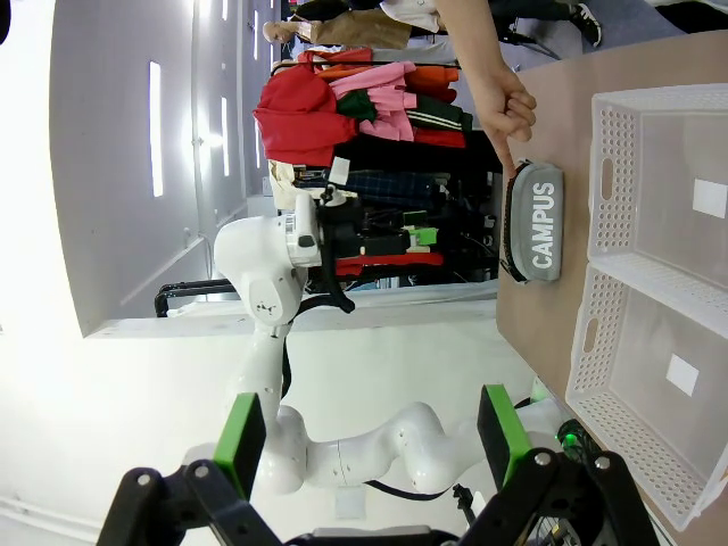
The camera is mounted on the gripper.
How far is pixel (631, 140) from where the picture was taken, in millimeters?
Maybe 429 millimeters.
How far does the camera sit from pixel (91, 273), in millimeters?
I'd estimate 1908 millimeters.
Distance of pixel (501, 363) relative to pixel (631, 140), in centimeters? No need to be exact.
Roughly 176 centimeters in a straight line.
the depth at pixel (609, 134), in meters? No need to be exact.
0.43 meters, roughly.
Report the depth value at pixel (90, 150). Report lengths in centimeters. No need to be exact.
Roughly 185 centimeters.
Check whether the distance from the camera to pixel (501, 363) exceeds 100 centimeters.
yes
